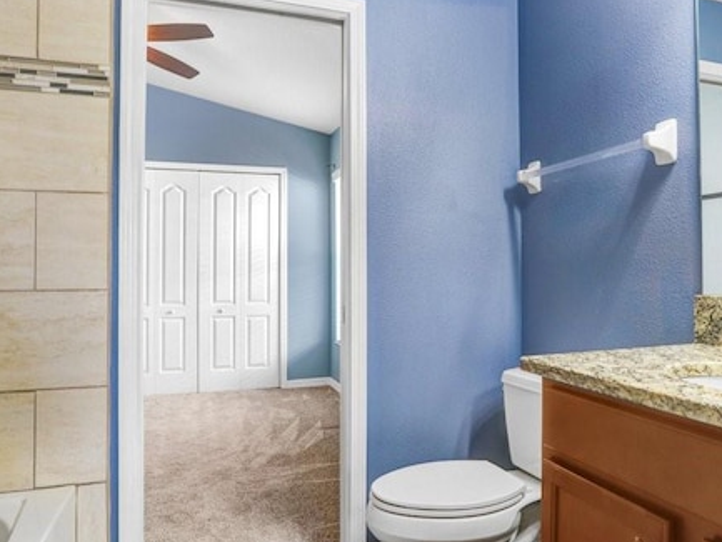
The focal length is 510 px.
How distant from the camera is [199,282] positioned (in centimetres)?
474

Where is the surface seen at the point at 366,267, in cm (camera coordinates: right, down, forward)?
(2, -1, 192)

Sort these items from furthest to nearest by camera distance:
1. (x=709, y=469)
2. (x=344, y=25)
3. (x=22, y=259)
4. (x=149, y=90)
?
(x=149, y=90)
(x=344, y=25)
(x=22, y=259)
(x=709, y=469)

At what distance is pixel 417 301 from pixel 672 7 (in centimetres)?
124

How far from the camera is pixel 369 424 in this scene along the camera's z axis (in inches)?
76.1

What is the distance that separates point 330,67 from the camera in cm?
369

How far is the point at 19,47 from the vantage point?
162 cm

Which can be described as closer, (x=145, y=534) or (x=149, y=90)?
(x=145, y=534)

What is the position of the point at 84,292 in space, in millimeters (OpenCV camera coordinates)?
(-870, 69, 1660)

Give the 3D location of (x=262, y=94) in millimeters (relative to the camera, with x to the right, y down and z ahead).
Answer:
(-817, -1481, 4334)

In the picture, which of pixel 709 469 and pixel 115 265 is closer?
pixel 709 469

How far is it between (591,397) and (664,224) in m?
0.76

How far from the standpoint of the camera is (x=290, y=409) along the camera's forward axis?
4111 millimetres

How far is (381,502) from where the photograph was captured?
1473mm

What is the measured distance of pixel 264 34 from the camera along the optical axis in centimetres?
323

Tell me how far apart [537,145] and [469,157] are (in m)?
0.27

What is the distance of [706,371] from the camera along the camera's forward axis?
107 cm

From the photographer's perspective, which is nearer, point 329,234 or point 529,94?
point 529,94

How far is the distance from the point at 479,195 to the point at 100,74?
55.5 inches

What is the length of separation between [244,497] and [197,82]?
337 cm

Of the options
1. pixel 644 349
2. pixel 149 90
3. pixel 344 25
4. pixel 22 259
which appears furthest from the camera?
pixel 149 90

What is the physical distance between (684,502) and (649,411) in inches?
5.7

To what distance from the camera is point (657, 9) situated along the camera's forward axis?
1498 mm
